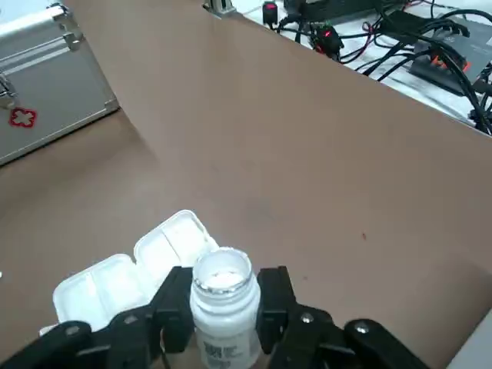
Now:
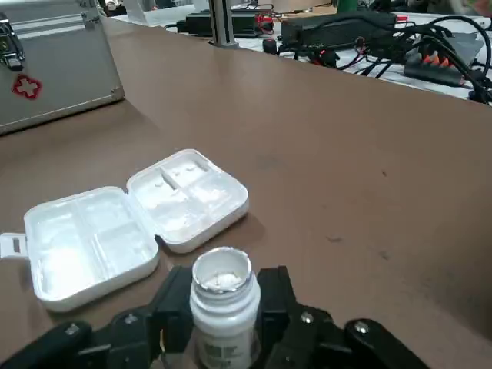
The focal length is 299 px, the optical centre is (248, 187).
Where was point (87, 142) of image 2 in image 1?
[90, 176]
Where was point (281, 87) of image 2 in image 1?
[279, 93]
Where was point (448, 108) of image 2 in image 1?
[443, 137]
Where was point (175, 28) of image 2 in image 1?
out of view
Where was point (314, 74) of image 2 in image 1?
[315, 71]
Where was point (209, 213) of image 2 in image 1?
hidden
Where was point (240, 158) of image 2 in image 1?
[234, 207]
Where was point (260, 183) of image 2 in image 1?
[252, 243]
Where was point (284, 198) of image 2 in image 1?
[271, 264]
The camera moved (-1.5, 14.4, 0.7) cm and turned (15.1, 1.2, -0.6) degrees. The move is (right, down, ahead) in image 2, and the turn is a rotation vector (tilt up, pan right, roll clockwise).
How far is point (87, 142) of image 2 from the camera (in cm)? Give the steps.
Same point in image 1: (90, 176)
Lens distortion: small
Corrected for the turn = (90, 176) rotated by (-15.1, -1.2, 0.6) degrees = (77, 255)
Disparity in y = 255 - 142 = 113 px
Pixels from centre = 255 - 187 = 68 px
Depth = (focal length * move down - pixels from centre * move ahead) / disparity = (299 * 14.4 - 68 * 0.7) / 113 = (4305.6 - 47.6) / 113 = 4258 / 113 = 37.7 cm
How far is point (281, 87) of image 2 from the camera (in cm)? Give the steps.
Same point in image 1: (279, 93)
Lens distortion: small
Corrected for the turn = (279, 93) rotated by (-15.1, -1.2, 0.6) degrees = (272, 175)
Disparity in y = 175 - 87 = 88 px
Pixels from centre = 175 - 187 = -12 px
Depth = (focal length * move down - pixels from centre * move ahead) / disparity = (299 * 14.4 - (-12) * 0.7) / 88 = (4305.6 - (-8.4)) / 88 = 4314 / 88 = 49.0 cm
